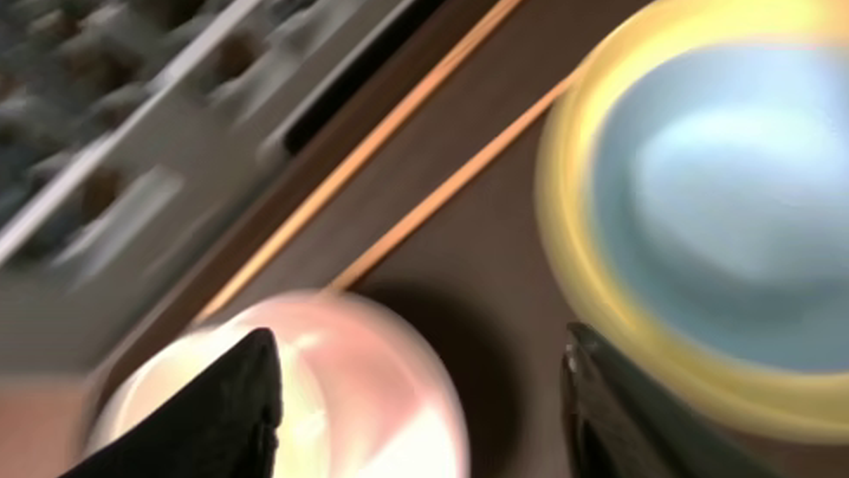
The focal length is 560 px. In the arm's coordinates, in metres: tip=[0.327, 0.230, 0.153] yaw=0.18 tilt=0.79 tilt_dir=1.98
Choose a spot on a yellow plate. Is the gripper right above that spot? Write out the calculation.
Yellow plate: pixel (816, 4)
Where the gripper would land: (492, 368)
Error right in the image ~ 0.147 m
Error up in the image ~ 0.147 m
Image right, in the arm's axes = (cos(yaw), sin(yaw)) = (cos(0.18), sin(0.18)) = (0.984, 0.179)
Image up, in the arm's axes = (-sin(yaw), cos(yaw)) = (-0.179, 0.984)
Move = error right * image right + error up * image up = 0.147 * (0.984, 0.179) + 0.147 * (-0.179, 0.984) = (0.118, 0.171) m
Goal = tip + move = (0.327, 0.230) + (0.118, 0.171) = (0.445, 0.401) m
Distance to move = sqrt(0.118**2 + 0.171**2) = 0.208 m
Lined up (within 0.02 m)? 0.208 >= 0.02, so no
